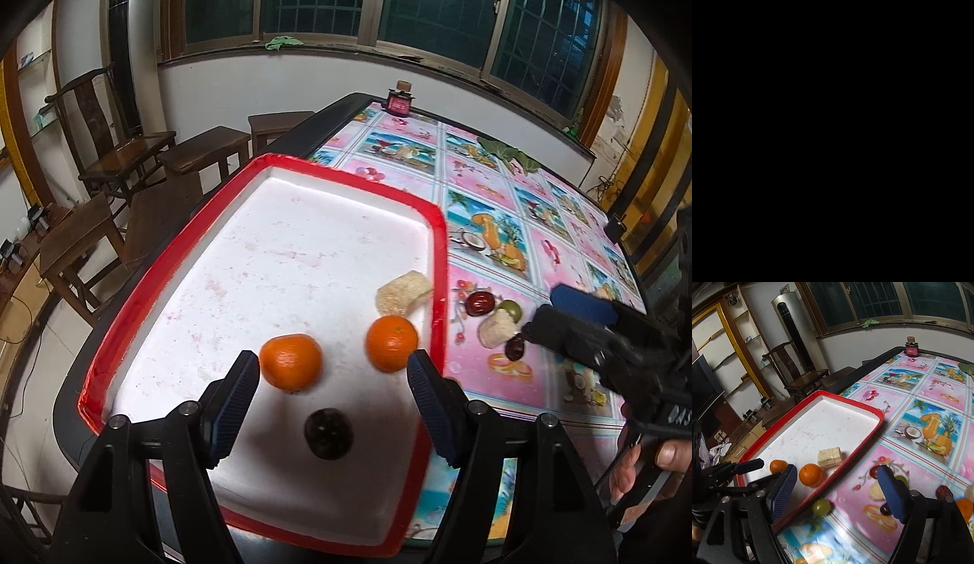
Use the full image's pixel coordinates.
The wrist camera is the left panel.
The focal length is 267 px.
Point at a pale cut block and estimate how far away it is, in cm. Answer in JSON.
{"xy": [403, 295], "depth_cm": 17.8}
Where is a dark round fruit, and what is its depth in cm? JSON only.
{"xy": [329, 433], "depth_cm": 12.3}
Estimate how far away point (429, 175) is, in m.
0.355
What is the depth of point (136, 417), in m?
0.124
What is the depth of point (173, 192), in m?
0.719
